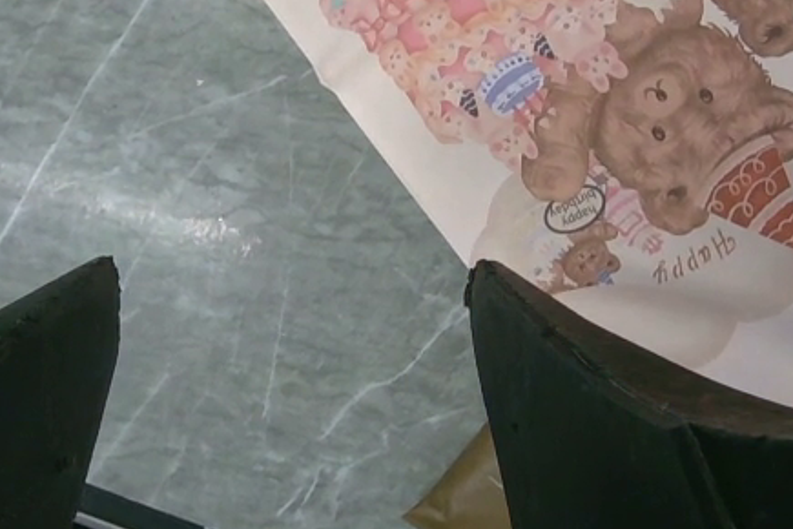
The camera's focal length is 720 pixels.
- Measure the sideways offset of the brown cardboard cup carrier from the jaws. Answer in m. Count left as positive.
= -0.08
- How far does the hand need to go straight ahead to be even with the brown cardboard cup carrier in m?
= 0.02
